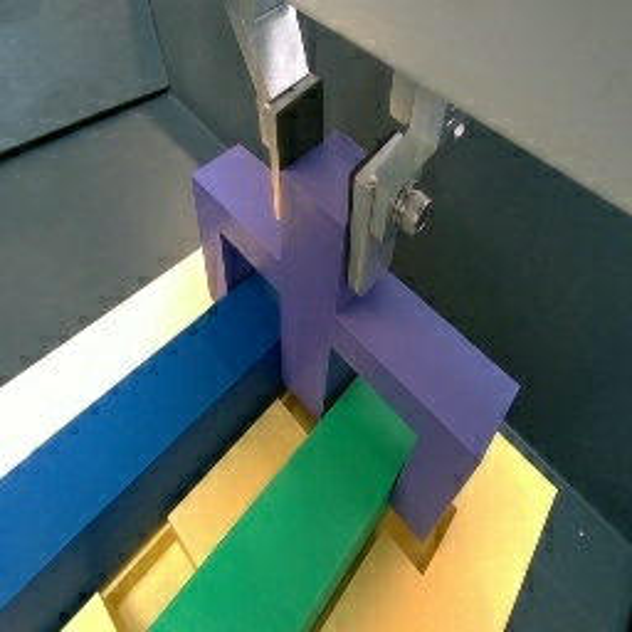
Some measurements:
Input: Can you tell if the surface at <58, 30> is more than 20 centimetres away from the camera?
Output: yes
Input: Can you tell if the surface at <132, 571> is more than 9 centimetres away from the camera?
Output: yes
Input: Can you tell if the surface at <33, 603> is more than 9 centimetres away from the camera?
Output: yes
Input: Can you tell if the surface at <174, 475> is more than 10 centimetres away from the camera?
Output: yes
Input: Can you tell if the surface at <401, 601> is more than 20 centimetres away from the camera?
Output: no
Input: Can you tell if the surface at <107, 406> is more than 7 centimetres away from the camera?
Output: yes
